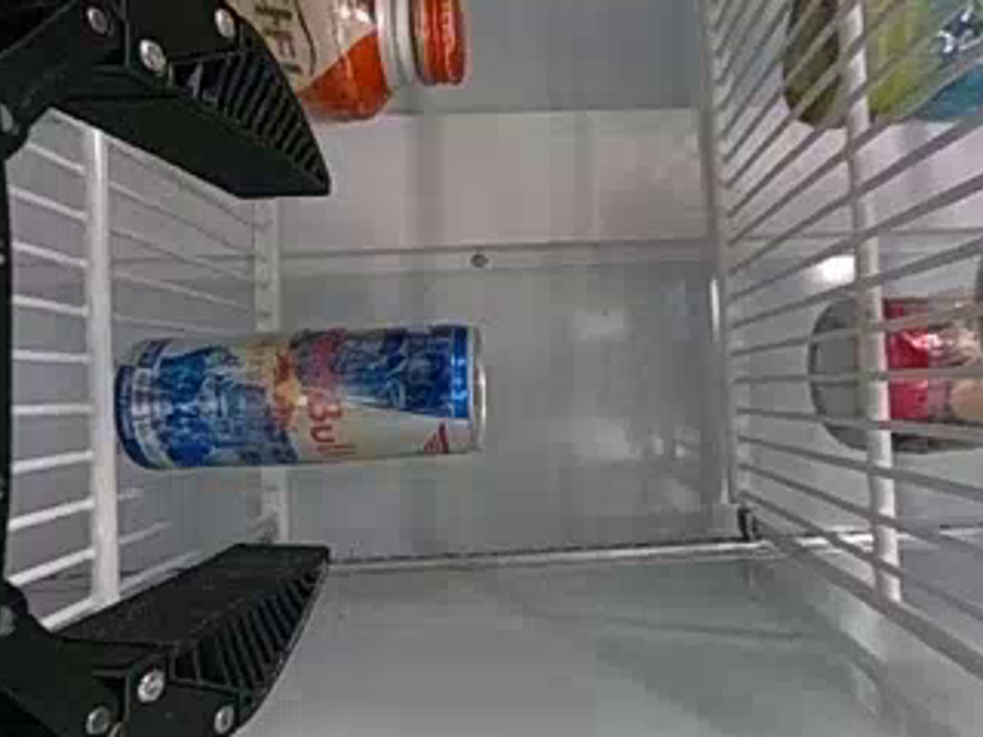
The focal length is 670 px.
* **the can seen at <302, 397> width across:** 5 centimetres.
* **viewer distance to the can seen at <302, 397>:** 24 centimetres.
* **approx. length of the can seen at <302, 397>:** 13 centimetres.
